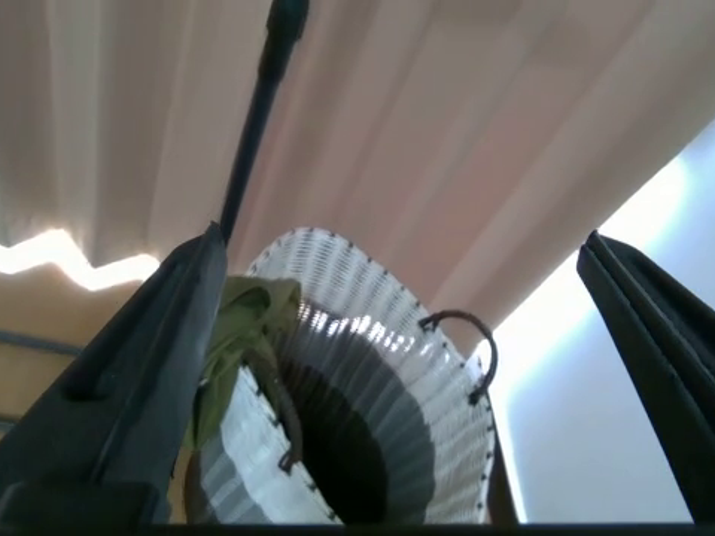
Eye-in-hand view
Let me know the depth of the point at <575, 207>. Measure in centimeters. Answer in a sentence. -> It's roughly 96.7 centimeters from the lens.
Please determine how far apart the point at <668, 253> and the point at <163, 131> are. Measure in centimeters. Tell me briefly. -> roughly 93.5 centimeters
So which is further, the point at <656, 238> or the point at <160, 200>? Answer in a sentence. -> The point at <160, 200> is further away.
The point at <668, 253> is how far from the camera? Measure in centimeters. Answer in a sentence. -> It's about 85.6 centimeters away.
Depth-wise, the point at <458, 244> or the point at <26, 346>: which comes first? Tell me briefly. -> Should be the point at <26, 346>.
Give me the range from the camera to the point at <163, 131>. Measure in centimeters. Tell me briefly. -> 87.7 centimeters, roughly.
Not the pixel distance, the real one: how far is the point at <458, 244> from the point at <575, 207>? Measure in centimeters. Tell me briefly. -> Best guess: 28.1 centimeters.
